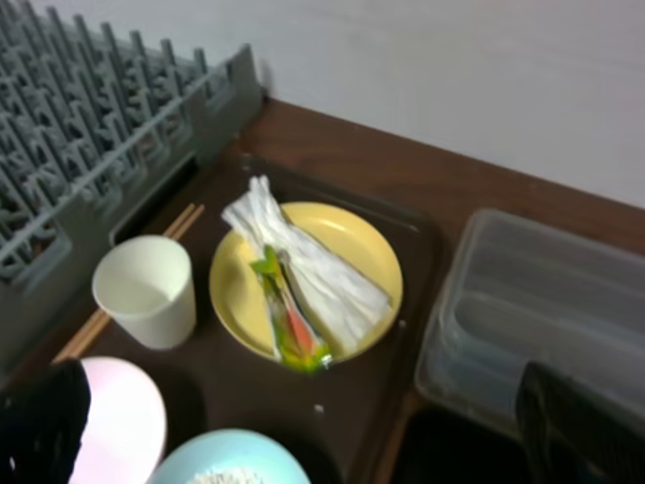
Which has the lower depth value, point (147,51) or point (153,270)?
point (153,270)
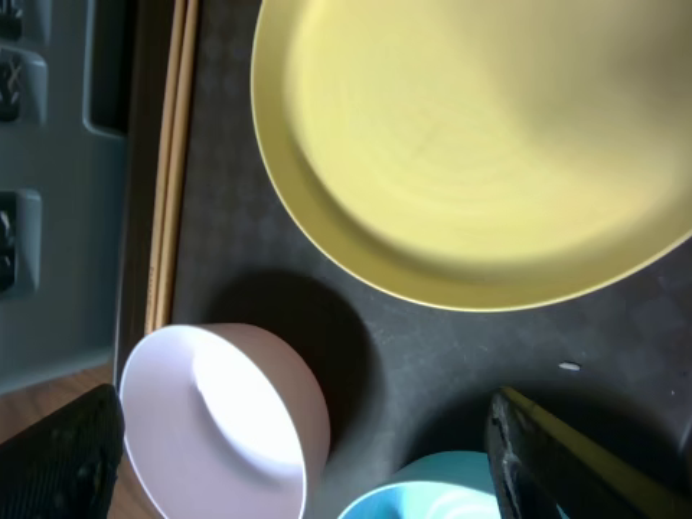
Which has the lower depth value, point (552,271) or point (208,475)?
point (552,271)
